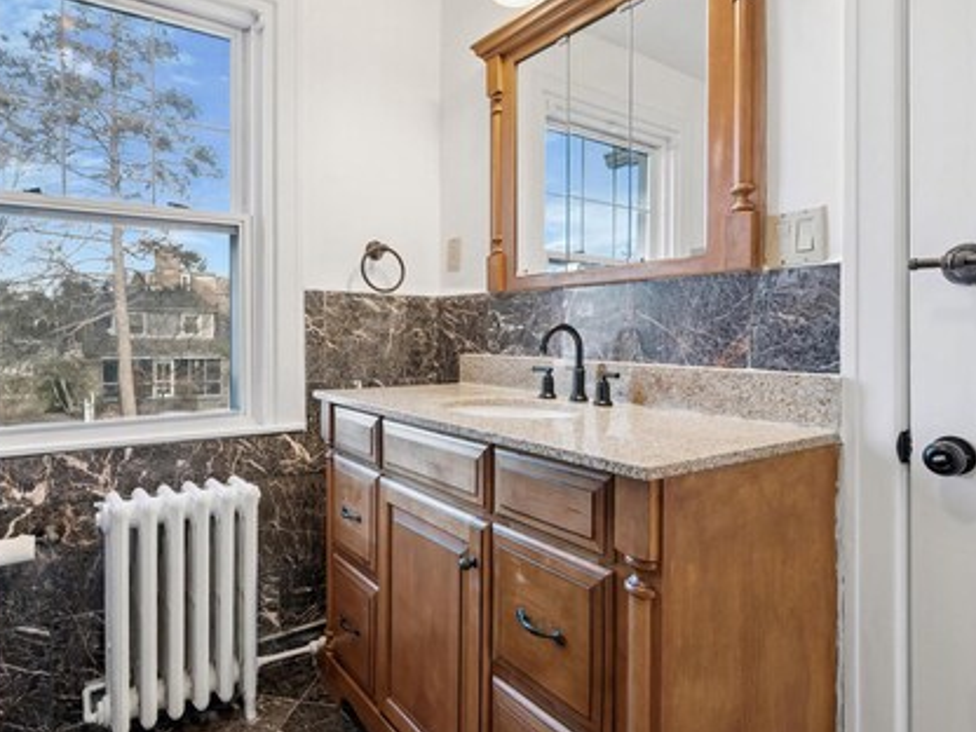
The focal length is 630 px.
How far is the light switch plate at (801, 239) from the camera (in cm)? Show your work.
Edge pixels: (766, 235), (829, 235)
Actual size: about 13.3 cm
Size in the image = 829 - 766 = 63 px
Distance from the camera = focal length * actual size / size in the image = 630 * 13.3 / 63 = 133.0 cm
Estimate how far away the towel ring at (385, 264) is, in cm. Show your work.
Edge pixels: (381, 241), (381, 295)
Actual size: about 20.0 cm
Size in the image = 295 - 241 = 54 px
Distance from the camera = focal length * actual size / size in the image = 630 * 20.0 / 54 = 233.3 cm
